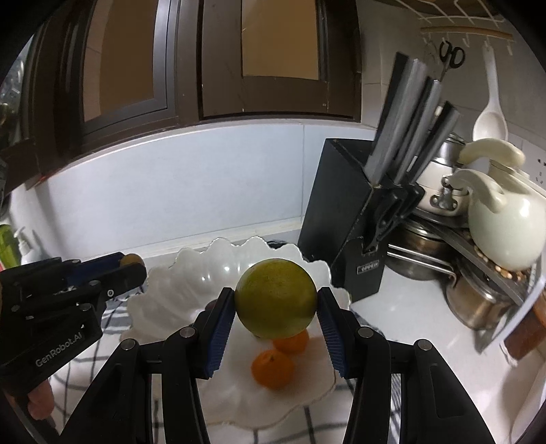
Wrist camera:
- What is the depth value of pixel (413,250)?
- 30.2 centimetres
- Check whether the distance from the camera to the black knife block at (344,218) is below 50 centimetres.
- yes
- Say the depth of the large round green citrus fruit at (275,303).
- 9.9 centimetres
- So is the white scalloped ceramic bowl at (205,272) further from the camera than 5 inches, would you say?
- yes
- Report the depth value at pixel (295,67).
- 33.7 centimetres
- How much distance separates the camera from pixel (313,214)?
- 32.4 centimetres
